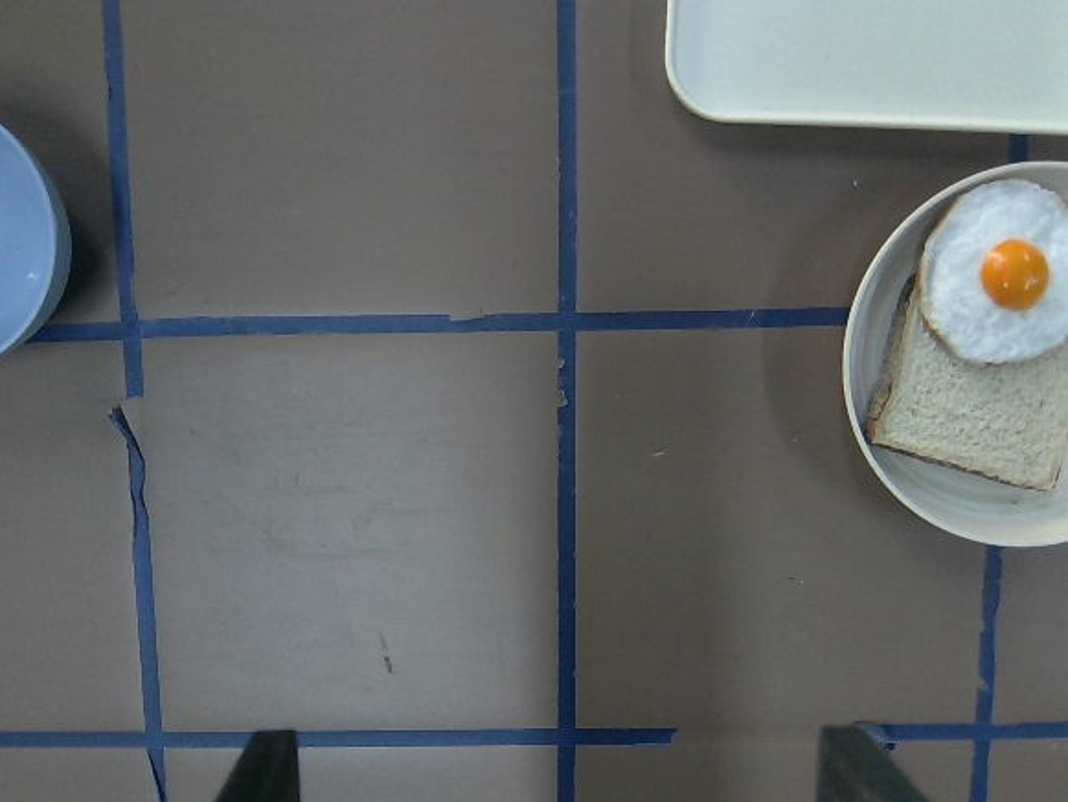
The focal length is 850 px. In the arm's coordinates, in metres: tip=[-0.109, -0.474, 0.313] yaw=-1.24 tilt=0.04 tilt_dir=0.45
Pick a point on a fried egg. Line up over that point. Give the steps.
Fried egg: pixel (997, 252)
Going straight down, the gripper lands at: (514, 506)
Gap right in the image ≈ 0.243 m
Gap up in the image ≈ 0.129 m
Image right, in the arm's axes = (cos(yaw), sin(yaw)) = (cos(-1.24), sin(-1.24)) = (0.325, -0.946)
Image up, in the arm's axes = (-sin(yaw), cos(yaw)) = (0.946, 0.325)
Move = gap right × image right + gap up × image up = 0.243 × (0.325, -0.946) + 0.129 × (0.946, 0.325) = (0.201, -0.188) m
Target = tip + move = (-0.109, -0.474) + (0.201, -0.188) = (0.092, -0.662) m
Distance to move = √(0.201² + (-0.188)²) = 0.275 m
Already lined up (within 0.02 m)? 0.275 ≥ 0.02, so no
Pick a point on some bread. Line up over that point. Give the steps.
Bread: pixel (991, 422)
Going straight down, the gripper lands at: (514, 506)
Gap right in the image ≈ 0.251 m
Gap up in the image ≈ 0.043 m
Image right, in the arm's axes = (cos(yaw), sin(yaw)) = (cos(-1.24), sin(-1.24)) = (0.325, -0.946)
Image up, in the arm's axes = (-sin(yaw), cos(yaw)) = (0.946, 0.325)
Move = gap right × image right + gap up × image up = 0.251 × (0.325, -0.946) + 0.043 × (0.946, 0.325) = (0.122, -0.223) m
Target = tip + move = (-0.109, -0.474) + (0.122, -0.223) = (0.013, -0.697) m
Distance to move = √(0.122² + (-0.223)²) = 0.254 m
Already lined up (within 0.02 m)? 0.254 ≥ 0.02, so no
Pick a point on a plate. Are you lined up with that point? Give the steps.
Plate: pixel (971, 506)
Going straight down, the gripper lands at: (514, 506)
Gap right in the image ≈ 0.248 m
Gap up in the image ≈ -0.004 m
Image right, in the arm's axes = (cos(yaw), sin(yaw)) = (cos(-1.24), sin(-1.24)) = (0.325, -0.946)
Image up, in the arm's axes = (-sin(yaw), cos(yaw)) = (0.946, 0.325)
Move = gap right × image right + gap up × image up = 0.248 × (0.325, -0.946) + (-0.004) × (0.946, 0.325) = (0.077, -0.236) m
Target = tip + move = (-0.109, -0.474) + (0.077, -0.236) = (-0.032, -0.710) m
Distance to move = √(0.077² + (-0.236)²) = 0.248 m
Lined up (within 0.02 m)? 0.248 ≥ 0.02, so no
